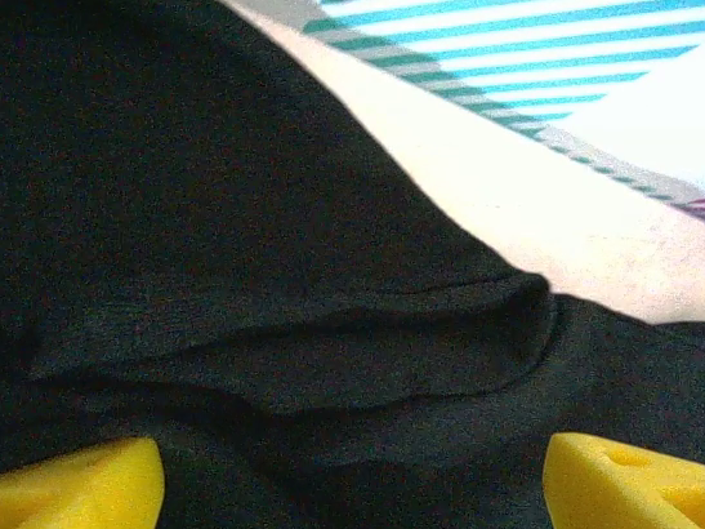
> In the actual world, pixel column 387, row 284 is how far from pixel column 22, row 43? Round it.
I get 4 inches.
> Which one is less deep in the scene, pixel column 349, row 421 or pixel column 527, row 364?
Closer: pixel column 349, row 421
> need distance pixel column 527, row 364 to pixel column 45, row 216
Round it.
Close to 5 inches.
